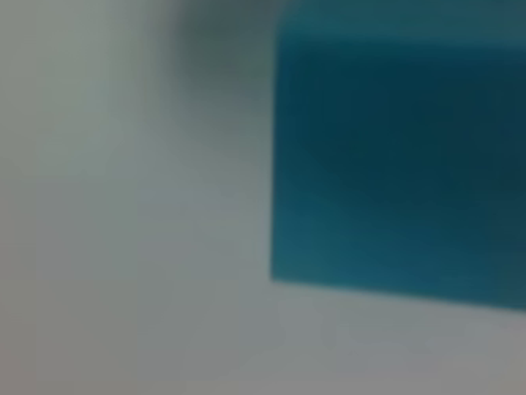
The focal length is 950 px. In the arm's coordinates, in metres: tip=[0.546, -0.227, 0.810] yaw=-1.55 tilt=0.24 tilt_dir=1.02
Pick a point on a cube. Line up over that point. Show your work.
Cube: at (414, 131)
Spot straight below the gripper: (296, 224)
Error right in the image ≈ 0.016 m
Error up in the image ≈ 0.016 m
Image right, in the arm's axes = (cos(yaw), sin(yaw)) = (cos(-1.55), sin(-1.55)) = (0.021, -1.000)
Image up, in the arm's axes = (-sin(yaw), cos(yaw)) = (1.000, 0.021)
Move = error right × image right + error up × image up = 0.016 × (0.021, -1.000) + 0.016 × (1.000, 0.021) = (0.016, -0.016) m
Target = tip + move = (0.546, -0.227) + (0.016, -0.016) = (0.562, -0.243) m
Distance to move = √(0.016² + (-0.016)²) = 0.023 m
Lined up already (within 0.02 m)? 0.023 ≥ 0.02, so no
